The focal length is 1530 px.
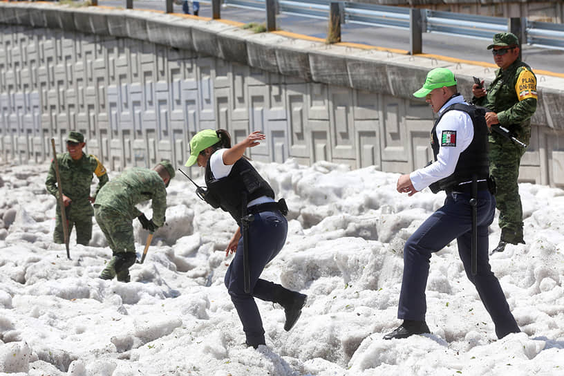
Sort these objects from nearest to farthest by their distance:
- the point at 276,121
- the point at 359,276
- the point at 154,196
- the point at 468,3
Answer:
1. the point at 359,276
2. the point at 154,196
3. the point at 276,121
4. the point at 468,3

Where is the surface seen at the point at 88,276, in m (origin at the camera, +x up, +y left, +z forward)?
(-0.79, 1.73, 13.62)

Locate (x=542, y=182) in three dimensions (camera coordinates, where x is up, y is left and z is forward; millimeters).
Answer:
(61, -2704, 15875)

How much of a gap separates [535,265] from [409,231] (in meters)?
2.70

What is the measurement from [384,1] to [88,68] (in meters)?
7.17

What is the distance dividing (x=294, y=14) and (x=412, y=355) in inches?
585

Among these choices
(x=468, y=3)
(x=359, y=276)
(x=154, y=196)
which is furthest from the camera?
(x=468, y=3)

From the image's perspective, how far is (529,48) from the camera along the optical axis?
58.4 feet

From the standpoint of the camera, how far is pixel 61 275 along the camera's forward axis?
43.8ft

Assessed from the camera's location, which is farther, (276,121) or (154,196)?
(276,121)

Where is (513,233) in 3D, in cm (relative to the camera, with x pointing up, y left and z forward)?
(-37, -189, 1247)

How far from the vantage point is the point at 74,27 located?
30906mm

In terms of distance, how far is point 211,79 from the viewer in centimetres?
2417

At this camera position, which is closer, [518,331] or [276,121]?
[518,331]

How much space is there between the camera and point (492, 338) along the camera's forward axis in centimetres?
903

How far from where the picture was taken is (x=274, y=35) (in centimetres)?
2230

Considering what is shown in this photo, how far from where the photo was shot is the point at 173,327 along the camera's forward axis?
10383 millimetres

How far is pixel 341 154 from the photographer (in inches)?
794

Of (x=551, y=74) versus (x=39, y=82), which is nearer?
(x=551, y=74)

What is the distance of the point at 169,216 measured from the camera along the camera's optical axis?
58.5 feet

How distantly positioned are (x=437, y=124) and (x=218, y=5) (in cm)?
1700

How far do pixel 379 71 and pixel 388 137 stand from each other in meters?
0.94

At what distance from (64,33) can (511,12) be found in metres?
9.21
